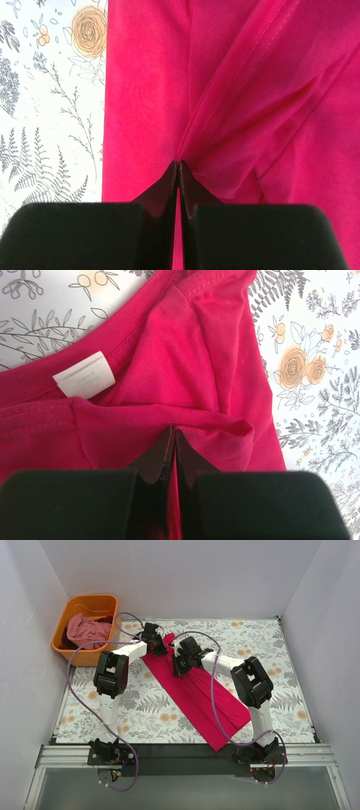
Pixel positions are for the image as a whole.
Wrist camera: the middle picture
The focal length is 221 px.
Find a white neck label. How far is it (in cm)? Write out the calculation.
Pixel: (84, 374)
Edge pixels: (63, 392), (109, 366)
Apparent size = √((109 - 63)² + (392 - 366)²) = 53 px
Physical size ≈ 2.6 cm
Depth = focal length × physical size / apparent size = 221 × 2.6 / 53 = 10.8 cm
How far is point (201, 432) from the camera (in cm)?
15.5
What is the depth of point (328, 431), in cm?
27.7
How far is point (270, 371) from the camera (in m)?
0.20
